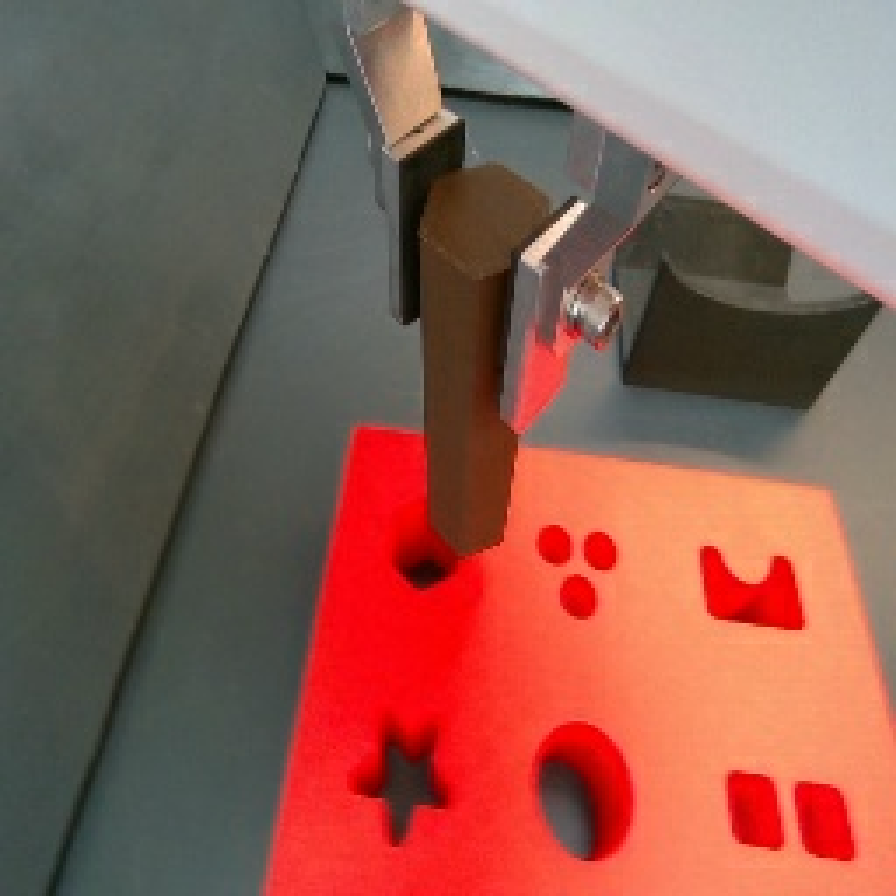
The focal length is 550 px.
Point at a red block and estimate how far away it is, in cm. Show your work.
Position in the image: (694, 649)
Opposite edges: (309, 663), (873, 663)
Apparent size = 873 − 309 = 564 px
Physical size ≈ 22.8 cm
Depth = focal length × physical size / apparent size = 550 × 22.8 / 564 = 22.2 cm
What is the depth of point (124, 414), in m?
0.281
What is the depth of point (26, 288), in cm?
25.7
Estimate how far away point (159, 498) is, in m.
0.286
